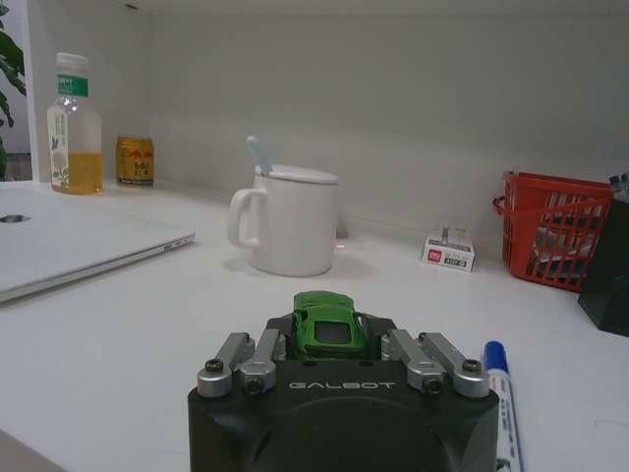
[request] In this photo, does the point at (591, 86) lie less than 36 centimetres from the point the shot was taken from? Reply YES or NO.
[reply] NO
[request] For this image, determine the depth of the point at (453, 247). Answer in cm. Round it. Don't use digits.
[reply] forty-six centimetres
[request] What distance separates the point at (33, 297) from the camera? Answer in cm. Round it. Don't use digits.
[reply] twenty-seven centimetres
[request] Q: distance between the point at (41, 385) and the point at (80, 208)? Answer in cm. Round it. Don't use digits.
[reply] thirty-three centimetres
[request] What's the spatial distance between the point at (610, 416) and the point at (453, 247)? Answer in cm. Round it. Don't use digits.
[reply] twenty-six centimetres
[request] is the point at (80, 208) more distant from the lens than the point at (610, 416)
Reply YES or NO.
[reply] YES
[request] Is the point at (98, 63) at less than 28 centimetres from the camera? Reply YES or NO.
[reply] NO
